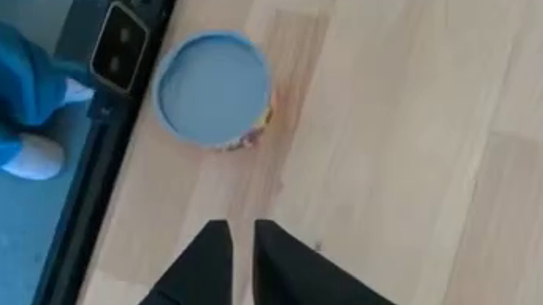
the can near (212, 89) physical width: 6.4 cm
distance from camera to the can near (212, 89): 27.7 cm
